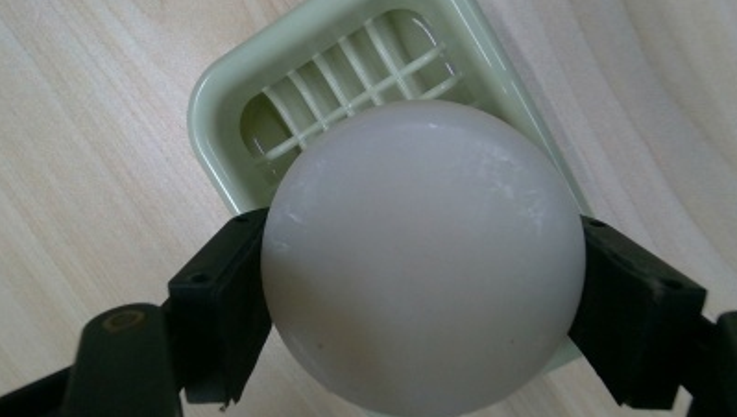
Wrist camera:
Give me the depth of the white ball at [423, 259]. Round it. roughly 7 cm
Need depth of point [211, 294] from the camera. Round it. roughly 6 cm
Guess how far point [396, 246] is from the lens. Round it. roughly 7 cm
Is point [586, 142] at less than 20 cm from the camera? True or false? true
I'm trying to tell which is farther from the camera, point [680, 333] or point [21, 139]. point [21, 139]
